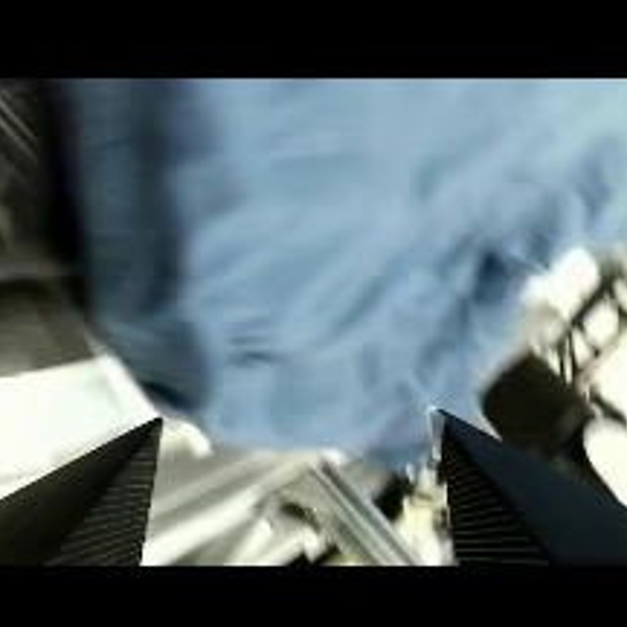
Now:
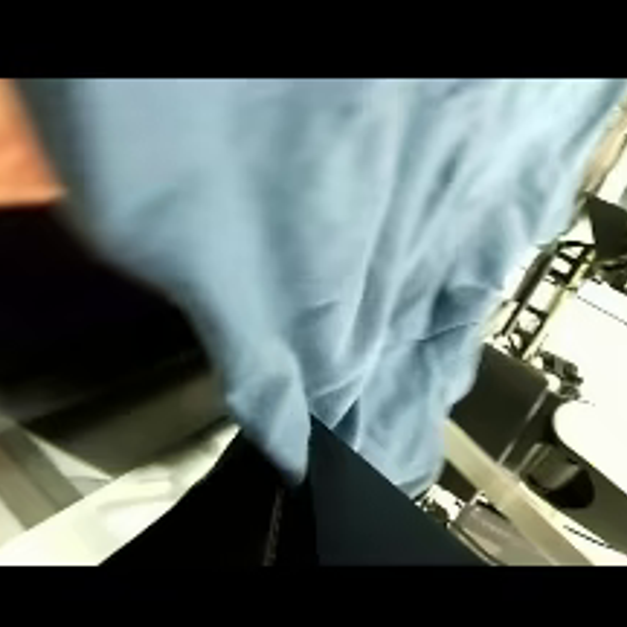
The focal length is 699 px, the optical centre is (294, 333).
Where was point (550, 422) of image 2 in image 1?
[576, 433]
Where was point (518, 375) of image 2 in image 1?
[549, 382]
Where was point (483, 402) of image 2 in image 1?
[514, 400]
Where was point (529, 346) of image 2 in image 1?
[581, 374]
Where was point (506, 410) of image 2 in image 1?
[535, 413]
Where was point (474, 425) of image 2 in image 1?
[500, 421]
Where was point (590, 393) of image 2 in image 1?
out of view
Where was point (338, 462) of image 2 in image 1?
on the gripper
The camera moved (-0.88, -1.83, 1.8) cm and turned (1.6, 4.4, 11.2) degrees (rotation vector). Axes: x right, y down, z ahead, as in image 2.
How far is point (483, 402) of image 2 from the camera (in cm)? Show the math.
Same point in image 1: (514, 400)
Lens distortion: small
Without the rotation = (514, 400) rotated by (-1.6, -4.4, -11.2) degrees = (467, 380)
Disparity in y = 380 - 402 = -22 px
Pixels from centre = 380 - 333 = 47 px
Depth = (focal length · move down - pixels from centre · move ahead) / disparity = (699 · (-1.83) - 47 · 1.8) / (-22) = (-1279.17 - 84.6) / (-22) = -1363.77 / (-22) = 62.0 cm
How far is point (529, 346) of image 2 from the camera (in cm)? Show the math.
Same point in image 1: (581, 374)
Lens distortion: small
Without the rotation = (581, 374) rotated by (-1.6, -4.4, -11.2) degrees = (525, 342)
Disparity in x = 525 - 529 = -4 px, too small to triangulate
Depth by eye ≈ 264.4 cm
